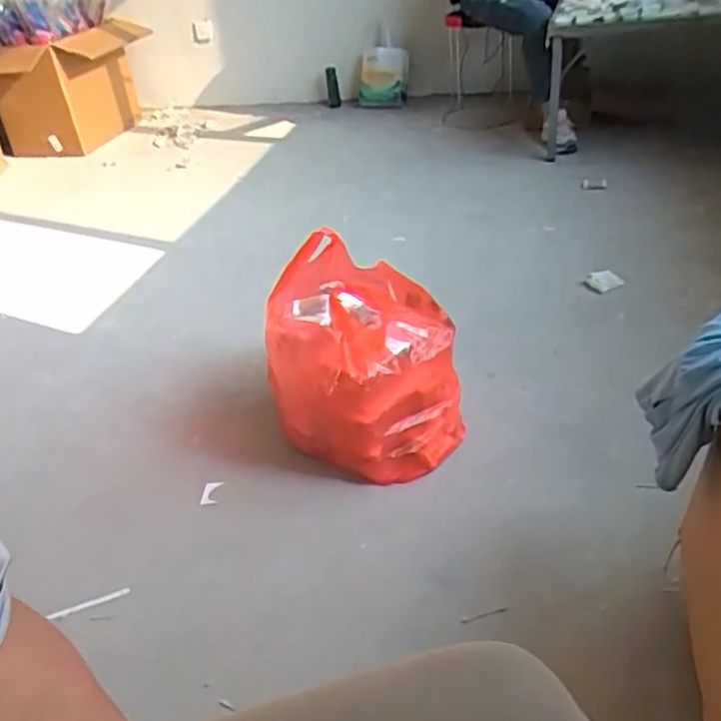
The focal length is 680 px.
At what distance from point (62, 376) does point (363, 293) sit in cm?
81.7

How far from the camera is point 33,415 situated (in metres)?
1.615

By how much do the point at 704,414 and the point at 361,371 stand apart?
22.09 inches

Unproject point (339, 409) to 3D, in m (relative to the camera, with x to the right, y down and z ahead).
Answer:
(-0.038, 0.088, 1.215)

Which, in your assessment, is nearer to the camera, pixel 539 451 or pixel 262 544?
pixel 262 544

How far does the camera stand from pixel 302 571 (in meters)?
1.173

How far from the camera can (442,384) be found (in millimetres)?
1298

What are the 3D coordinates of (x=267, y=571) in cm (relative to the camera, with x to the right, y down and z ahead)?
(-16.3, 36.8, 118.7)

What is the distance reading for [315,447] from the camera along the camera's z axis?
133.1cm

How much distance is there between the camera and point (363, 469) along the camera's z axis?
1285 millimetres

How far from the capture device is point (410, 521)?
1.194m

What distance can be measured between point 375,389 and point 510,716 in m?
0.818

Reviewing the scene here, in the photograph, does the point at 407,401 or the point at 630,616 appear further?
the point at 407,401

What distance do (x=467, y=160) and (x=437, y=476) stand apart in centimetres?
165.2

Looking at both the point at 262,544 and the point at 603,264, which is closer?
the point at 262,544

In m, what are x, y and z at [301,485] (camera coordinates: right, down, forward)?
(-0.111, 0.235, 1.275)

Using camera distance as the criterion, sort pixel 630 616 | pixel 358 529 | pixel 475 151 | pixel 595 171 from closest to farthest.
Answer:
pixel 630 616 → pixel 358 529 → pixel 595 171 → pixel 475 151

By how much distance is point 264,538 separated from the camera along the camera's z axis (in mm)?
1216

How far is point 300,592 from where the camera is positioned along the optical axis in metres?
1.161

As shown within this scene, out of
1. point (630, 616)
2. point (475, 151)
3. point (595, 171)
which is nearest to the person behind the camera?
point (630, 616)

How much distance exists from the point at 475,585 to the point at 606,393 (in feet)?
1.850

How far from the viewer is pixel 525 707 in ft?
1.319

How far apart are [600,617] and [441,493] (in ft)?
1.104
